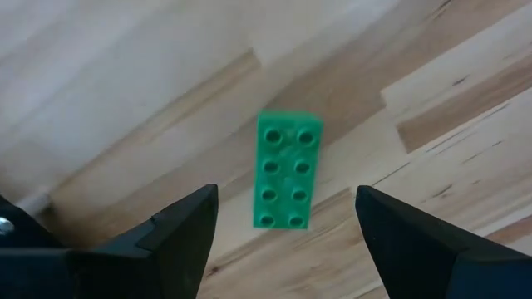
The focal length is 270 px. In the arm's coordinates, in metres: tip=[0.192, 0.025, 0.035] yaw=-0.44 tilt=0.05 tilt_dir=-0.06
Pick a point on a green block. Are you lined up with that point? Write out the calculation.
Green block: pixel (288, 129)
Spot straight below the gripper: (285, 172)
Error right in the picture ≈ 0.001 m
Error up in the picture ≈ 0.021 m
Picture right, in the arm's axes = (cos(yaw), sin(yaw)) = (cos(-0.44), sin(-0.44)) = (0.905, -0.426)
Picture up, in the arm's axes = (-sin(yaw), cos(yaw)) = (0.426, 0.905)
Move = error right × picture right + error up × picture up = 0.001 × (0.905, -0.426) + 0.021 × (0.426, 0.905) = (0.010, 0.019) m
Target = tip + move = (0.192, 0.025) + (0.010, 0.019) = (0.202, 0.044) m
Distance to move = √(0.010² + 0.019²) = 0.021 m
Lined up (within 0.02 m)? 0.021 ≥ 0.02, so no
